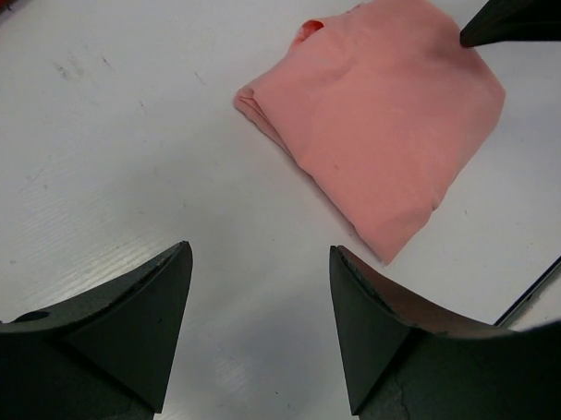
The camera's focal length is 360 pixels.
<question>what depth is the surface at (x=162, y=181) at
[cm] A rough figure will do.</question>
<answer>Around 33 cm</answer>
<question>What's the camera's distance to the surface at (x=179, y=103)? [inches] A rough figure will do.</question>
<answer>Around 14 in</answer>
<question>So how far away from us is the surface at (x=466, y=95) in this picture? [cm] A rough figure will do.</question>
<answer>Around 38 cm</answer>
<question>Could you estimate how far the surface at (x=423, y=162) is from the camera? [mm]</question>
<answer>Around 370 mm</answer>
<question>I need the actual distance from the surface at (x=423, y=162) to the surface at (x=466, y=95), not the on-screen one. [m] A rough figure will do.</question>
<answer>Around 0.09 m</answer>
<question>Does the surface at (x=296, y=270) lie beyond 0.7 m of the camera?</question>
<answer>Nope</answer>
